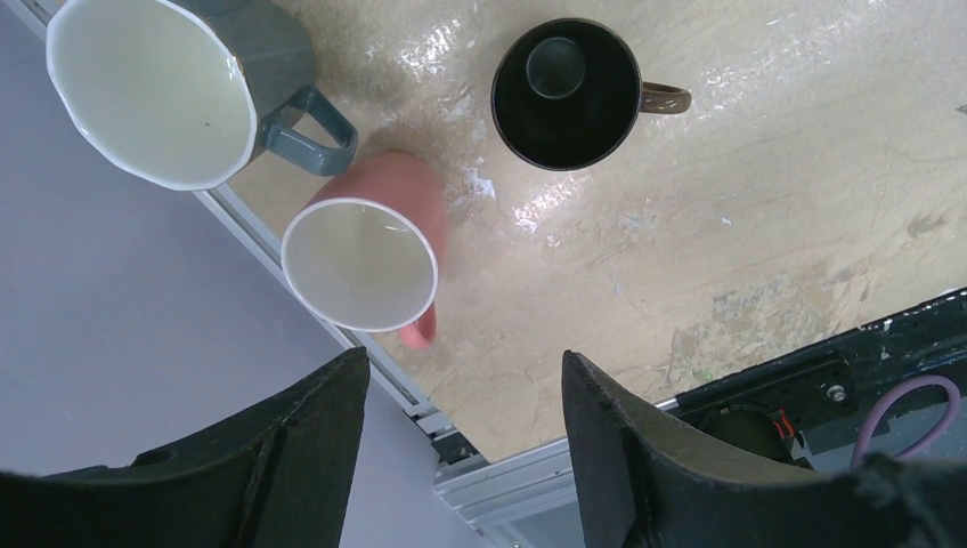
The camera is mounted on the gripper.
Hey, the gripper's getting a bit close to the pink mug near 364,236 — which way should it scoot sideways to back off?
Right
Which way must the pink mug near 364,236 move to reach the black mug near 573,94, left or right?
Right
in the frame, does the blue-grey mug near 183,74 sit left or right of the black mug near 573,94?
Left
